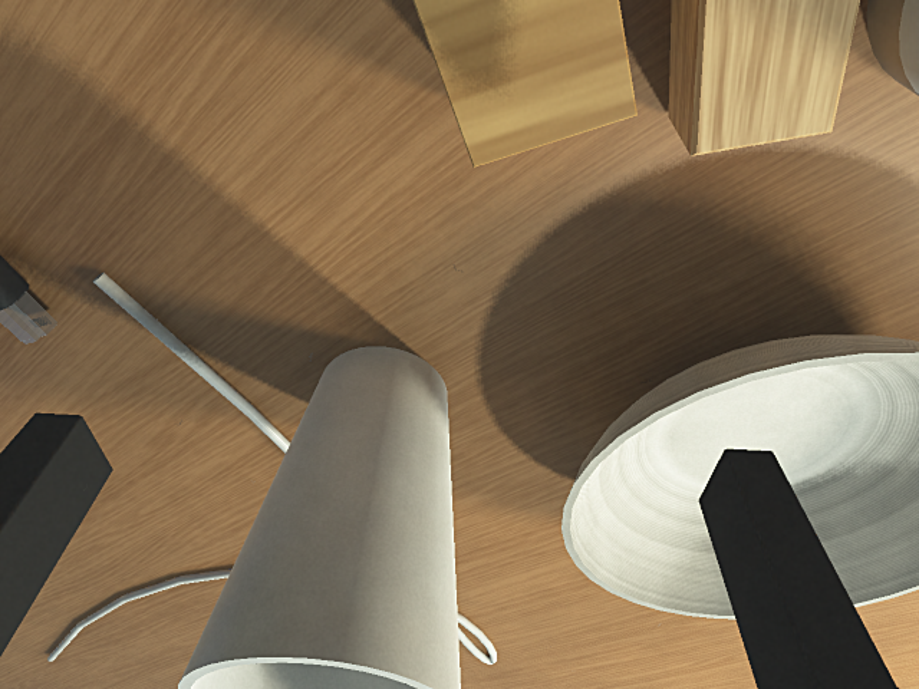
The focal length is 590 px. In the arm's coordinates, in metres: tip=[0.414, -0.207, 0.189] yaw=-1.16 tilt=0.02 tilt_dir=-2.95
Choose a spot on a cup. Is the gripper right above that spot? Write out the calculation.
Cup: pixel (348, 546)
Spot straight below the gripper: (440, 197)
Error right in the picture ~ -0.016 m
Error up in the picture ~ -0.053 m
Picture right, in the arm's axes = (cos(yaw), sin(yaw)) = (cos(-1.16), sin(-1.16)) = (0.399, -0.917)
Picture up, in the arm's axes = (-sin(yaw), cos(yaw)) = (0.917, 0.399)
Move = error right * picture right + error up * picture up = -0.016 * (0.399, -0.917) + (-0.053) * (0.917, 0.399) = (-0.055, -0.006) m
New position = tip + move = (0.414, -0.207) + (-0.055, -0.006) = (0.359, -0.213) m
Length of the move = sqrt((-0.055)**2 + (-0.006)**2) = 0.055 m
Lined up (within 0.02 m)? 0.055 >= 0.02, so no
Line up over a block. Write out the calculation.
Block: pixel (529, 69)
Spot straight below the gripper: (440, 197)
Error right in the picture ~ 0.019 m
Error up in the picture ~ 0.047 m
Picture right, in the arm's axes = (cos(yaw), sin(yaw)) = (cos(-1.16), sin(-1.16)) = (0.399, -0.917)
Picture up, in the arm's axes = (-sin(yaw), cos(yaw)) = (0.917, 0.399)
Move = error right * picture right + error up * picture up = 0.019 * (0.399, -0.917) + 0.047 * (0.917, 0.399) = (0.051, 0.001) m
New position = tip + move = (0.414, -0.207) + (0.051, 0.001) = (0.465, -0.206) m
Length of the move = sqrt(0.051**2 + 0.001**2) = 0.051 m
Lined up already (within 0.02 m)? 0.051 >= 0.02, so no
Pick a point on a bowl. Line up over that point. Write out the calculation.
Bowl: pixel (816, 441)
Spot straight below the gripper: (440, 197)
Error right in the picture ~ 0.150 m
Error up in the picture ~ -0.094 m
Picture right, in the arm's axes = (cos(yaw), sin(yaw)) = (cos(-1.16), sin(-1.16)) = (0.399, -0.917)
Picture up, in the arm's axes = (-sin(yaw), cos(yaw)) = (0.917, 0.399)
Move = error right * picture right + error up * picture up = 0.150 * (0.399, -0.917) + (-0.094) * (0.917, 0.399) = (-0.026, -0.175) m
New position = tip + move = (0.414, -0.207) + (-0.026, -0.175) = (0.388, -0.382) m
Length of the move = sqrt((-0.026)**2 + (-0.175)**2) = 0.177 m
Lined up already (within 0.02 m)? 0.177 >= 0.02, so no
